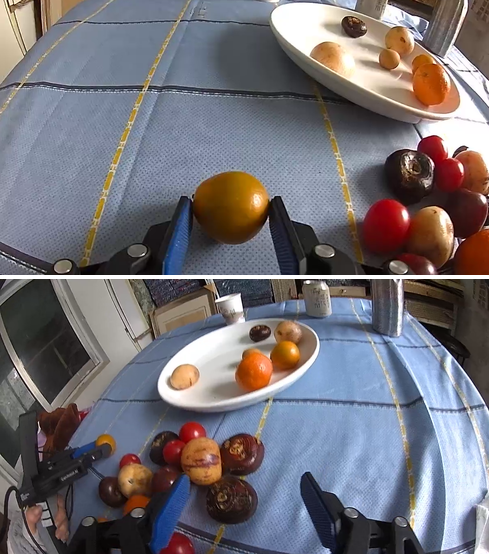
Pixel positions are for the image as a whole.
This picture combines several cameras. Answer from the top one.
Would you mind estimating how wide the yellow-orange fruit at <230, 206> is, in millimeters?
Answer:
Roughly 36 mm.
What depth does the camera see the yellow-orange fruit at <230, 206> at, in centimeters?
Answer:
Estimated at 10.8 cm.
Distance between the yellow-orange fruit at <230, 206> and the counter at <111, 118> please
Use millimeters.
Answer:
Looks like 132 mm.
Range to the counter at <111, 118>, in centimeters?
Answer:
Somewhere near 18.6 cm.
